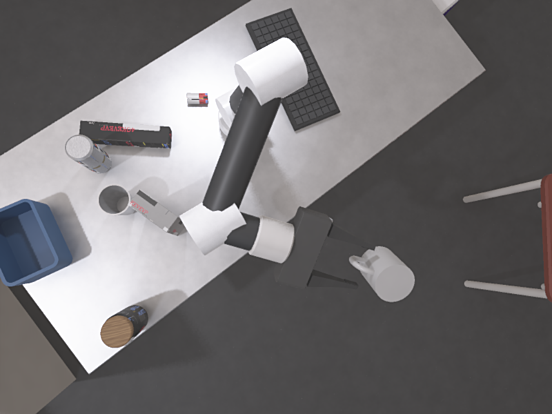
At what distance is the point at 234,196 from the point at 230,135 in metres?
0.10

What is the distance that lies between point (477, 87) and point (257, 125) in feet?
5.43

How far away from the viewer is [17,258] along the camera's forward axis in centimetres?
82.7

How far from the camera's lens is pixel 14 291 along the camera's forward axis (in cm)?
143.2

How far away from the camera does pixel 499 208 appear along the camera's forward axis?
1.75m

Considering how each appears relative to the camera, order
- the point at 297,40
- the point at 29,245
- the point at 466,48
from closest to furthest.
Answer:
the point at 29,245
the point at 297,40
the point at 466,48

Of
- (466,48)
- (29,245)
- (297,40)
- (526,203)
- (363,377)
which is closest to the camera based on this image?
(29,245)

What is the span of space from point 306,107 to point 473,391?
58.04 inches

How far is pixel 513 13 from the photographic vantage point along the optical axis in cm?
188.2

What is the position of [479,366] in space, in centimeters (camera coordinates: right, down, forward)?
(89.1, 69.5, 164.4)

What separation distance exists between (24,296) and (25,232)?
0.78m

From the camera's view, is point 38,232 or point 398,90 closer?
point 38,232

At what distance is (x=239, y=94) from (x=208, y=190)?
0.666 feet

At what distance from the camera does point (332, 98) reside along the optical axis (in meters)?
0.96

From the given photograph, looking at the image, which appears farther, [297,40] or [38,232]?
[297,40]

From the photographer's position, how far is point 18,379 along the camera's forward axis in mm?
1150

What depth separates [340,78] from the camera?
98.3 centimetres

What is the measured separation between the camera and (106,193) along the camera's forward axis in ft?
2.62

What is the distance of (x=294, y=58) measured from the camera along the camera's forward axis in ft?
1.77

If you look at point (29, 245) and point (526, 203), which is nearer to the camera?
point (29, 245)

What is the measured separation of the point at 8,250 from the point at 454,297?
5.381 feet

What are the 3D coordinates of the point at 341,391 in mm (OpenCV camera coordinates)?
(272, 762, 1552)

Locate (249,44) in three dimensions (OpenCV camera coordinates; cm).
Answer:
(-6.8, -41.5, 96.0)
